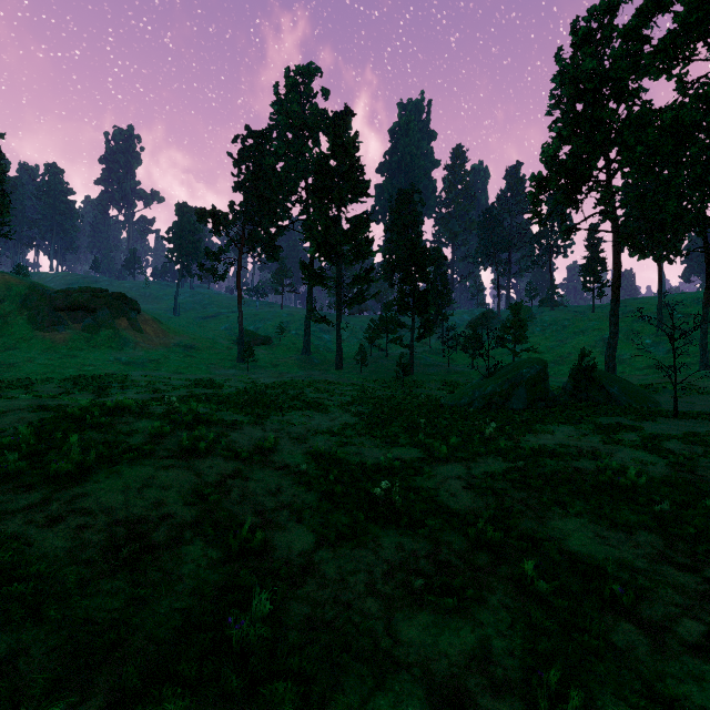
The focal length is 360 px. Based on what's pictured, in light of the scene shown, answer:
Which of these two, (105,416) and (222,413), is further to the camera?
(222,413)

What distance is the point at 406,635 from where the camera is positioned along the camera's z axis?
4367 millimetres

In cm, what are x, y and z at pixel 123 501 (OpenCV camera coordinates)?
(-386, 246, 593)

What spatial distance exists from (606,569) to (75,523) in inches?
322

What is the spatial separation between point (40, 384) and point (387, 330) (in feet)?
133

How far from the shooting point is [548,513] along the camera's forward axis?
7.68 metres

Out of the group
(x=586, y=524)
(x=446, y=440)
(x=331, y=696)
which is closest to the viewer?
(x=331, y=696)

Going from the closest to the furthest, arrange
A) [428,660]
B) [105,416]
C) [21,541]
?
[428,660] → [21,541] → [105,416]

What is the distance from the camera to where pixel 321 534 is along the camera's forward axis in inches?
262

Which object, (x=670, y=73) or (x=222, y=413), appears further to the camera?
(x=670, y=73)

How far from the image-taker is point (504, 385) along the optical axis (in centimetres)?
2169

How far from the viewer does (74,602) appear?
412 centimetres

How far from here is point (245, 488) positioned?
26.3ft

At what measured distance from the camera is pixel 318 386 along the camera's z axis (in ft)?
106

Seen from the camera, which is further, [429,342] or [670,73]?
[429,342]

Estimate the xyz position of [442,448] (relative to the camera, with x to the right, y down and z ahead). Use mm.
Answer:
(2909, 3132, 11859)

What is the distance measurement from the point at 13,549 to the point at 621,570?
8.65 metres

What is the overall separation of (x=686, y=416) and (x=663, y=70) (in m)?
20.2

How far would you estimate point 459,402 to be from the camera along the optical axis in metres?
22.9

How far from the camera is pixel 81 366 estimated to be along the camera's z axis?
111 ft

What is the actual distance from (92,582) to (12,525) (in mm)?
1673

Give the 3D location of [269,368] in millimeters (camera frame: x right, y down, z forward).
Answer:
(-10475, 1689, 43250)

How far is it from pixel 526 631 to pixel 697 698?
5.12ft
